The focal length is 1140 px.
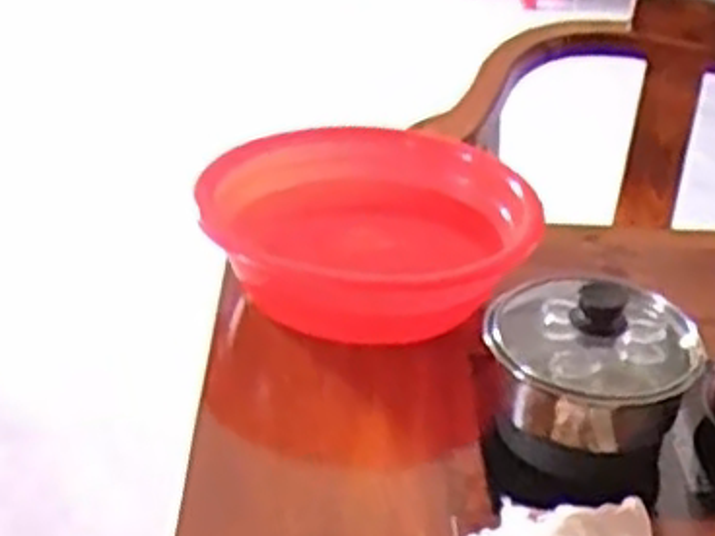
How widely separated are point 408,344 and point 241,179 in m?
0.257

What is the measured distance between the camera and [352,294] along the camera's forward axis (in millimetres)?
927

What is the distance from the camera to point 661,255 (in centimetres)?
112.5

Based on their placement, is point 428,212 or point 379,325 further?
point 428,212

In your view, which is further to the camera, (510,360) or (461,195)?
(461,195)

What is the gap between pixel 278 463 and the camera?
0.942m

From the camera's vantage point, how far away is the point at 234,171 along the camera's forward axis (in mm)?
1116

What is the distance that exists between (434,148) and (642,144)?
0.789 meters

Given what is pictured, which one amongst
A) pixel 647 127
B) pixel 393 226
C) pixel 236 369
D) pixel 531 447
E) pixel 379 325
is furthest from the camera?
pixel 647 127

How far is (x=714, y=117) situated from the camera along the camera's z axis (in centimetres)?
268.1

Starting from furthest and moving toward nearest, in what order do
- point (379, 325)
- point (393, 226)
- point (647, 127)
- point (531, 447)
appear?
point (647, 127)
point (393, 226)
point (379, 325)
point (531, 447)

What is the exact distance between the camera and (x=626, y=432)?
88.1 cm

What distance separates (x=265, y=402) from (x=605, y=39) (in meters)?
0.984

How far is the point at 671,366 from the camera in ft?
2.768

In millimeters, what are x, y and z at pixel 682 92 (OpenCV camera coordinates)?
(524, -283, 1787)

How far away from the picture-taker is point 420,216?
1.163 meters

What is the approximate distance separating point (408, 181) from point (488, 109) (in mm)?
512

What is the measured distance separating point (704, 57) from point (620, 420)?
3.402 ft

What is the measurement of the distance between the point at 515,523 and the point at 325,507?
0.522 ft

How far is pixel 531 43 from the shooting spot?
1.747m

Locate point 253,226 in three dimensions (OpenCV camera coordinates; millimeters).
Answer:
(-103, -42, 1154)

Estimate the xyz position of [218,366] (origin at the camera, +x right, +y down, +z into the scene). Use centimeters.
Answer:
(-12.8, 9.1, 108.1)

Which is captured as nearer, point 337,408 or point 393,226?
point 337,408
